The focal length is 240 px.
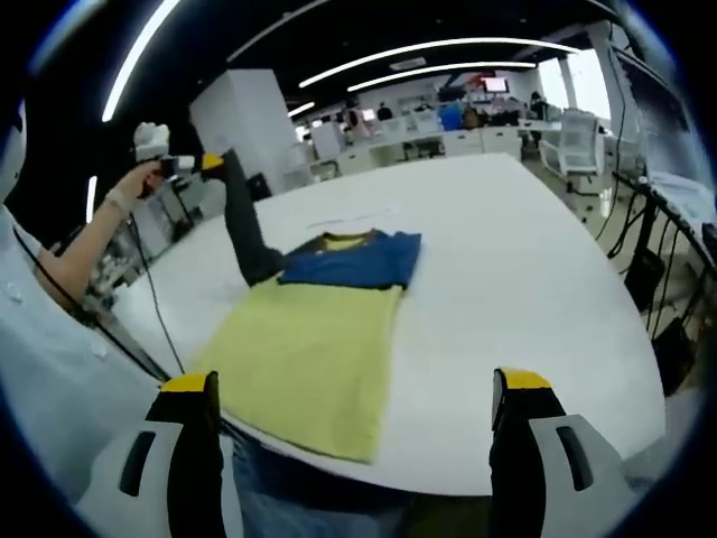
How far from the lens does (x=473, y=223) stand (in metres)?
0.45

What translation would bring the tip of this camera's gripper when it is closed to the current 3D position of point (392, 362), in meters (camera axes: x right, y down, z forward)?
(0.034, 0.053, 0.132)

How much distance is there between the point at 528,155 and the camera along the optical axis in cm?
286.2

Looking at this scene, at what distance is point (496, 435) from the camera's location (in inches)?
2.52

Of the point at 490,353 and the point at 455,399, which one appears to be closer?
the point at 455,399

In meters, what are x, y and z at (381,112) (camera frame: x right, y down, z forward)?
(0.745, -4.234, 5.377)

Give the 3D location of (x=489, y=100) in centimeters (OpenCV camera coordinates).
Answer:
(281.5, -353.0, 340.6)

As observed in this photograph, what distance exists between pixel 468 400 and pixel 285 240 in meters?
0.64

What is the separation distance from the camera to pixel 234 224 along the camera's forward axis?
0.43m

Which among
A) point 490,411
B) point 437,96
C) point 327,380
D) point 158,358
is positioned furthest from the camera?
point 437,96

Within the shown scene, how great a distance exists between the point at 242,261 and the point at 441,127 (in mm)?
2421

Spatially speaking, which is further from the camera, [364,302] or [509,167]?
[509,167]

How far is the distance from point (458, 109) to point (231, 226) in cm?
245.6

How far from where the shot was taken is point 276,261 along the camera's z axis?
0.55 m

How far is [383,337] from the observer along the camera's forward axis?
287 millimetres

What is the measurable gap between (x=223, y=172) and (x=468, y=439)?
550 millimetres

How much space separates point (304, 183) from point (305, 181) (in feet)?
0.16

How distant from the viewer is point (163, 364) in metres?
0.37

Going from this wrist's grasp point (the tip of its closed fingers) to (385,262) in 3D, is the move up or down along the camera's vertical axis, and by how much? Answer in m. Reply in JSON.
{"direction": "up", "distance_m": 0.068}

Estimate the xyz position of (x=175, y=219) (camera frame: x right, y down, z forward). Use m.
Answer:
(-4.663, -1.326, 4.842)

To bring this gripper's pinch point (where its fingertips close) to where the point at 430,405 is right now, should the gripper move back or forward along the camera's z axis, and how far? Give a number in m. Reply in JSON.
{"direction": "forward", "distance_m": 0.073}

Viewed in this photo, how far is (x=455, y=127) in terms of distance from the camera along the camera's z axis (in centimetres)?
195.4

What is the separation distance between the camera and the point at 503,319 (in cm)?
24.8

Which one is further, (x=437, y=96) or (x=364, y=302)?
(x=437, y=96)

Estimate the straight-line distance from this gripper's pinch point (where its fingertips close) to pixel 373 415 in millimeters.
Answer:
123

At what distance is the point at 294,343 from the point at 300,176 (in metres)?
3.31

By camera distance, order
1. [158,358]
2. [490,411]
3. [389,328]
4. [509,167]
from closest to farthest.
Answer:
1. [490,411]
2. [389,328]
3. [158,358]
4. [509,167]
